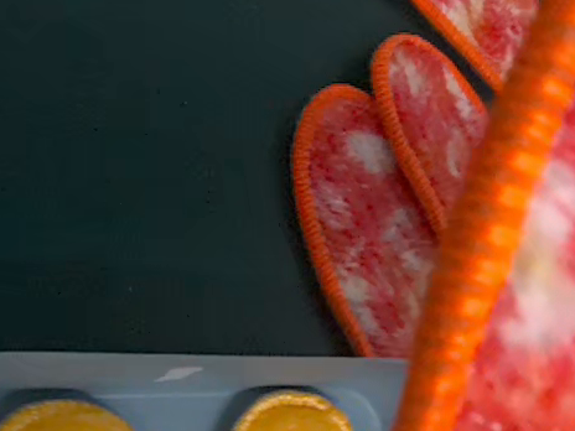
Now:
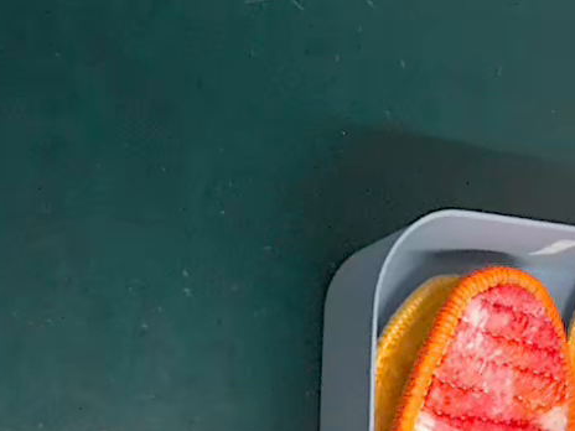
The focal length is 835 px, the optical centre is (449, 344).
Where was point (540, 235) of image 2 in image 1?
[143, 366]
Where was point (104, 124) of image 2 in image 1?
out of view
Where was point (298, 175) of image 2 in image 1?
out of view
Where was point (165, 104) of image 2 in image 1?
out of view
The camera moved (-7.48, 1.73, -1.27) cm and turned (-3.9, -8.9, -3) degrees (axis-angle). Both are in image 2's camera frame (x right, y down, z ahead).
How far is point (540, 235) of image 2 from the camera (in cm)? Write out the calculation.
Same point in image 1: (143, 366)
Lens distortion: small, but non-square pixels can throw off triangulation
Depth ≈ 25.5 cm
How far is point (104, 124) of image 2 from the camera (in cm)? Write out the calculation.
Same point in image 1: out of view, so can't triangulate
Depth ≈ 20.9 cm
